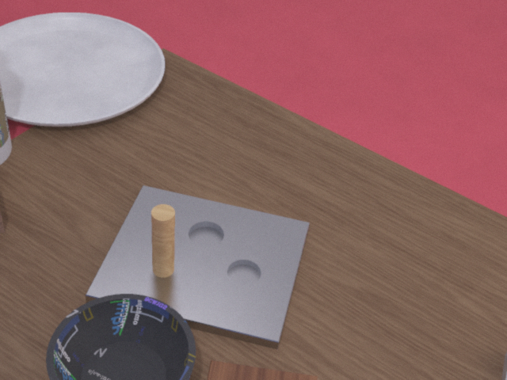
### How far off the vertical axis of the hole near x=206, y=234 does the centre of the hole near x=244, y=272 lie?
approximately 4.4cm

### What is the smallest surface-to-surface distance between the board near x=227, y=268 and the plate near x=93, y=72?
approximately 8.3cm

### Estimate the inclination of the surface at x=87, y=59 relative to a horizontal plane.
approximately 0 degrees

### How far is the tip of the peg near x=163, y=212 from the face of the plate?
approximately 5.5cm

